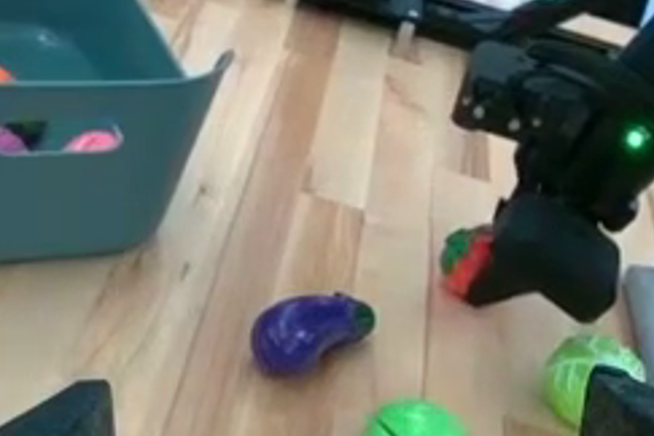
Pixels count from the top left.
1. width of the purple eggplant toy, in cm? A rough figure will do.
3
2. At what distance from the camera does the purple eggplant toy appear, in cm? A rough figure will do.
44
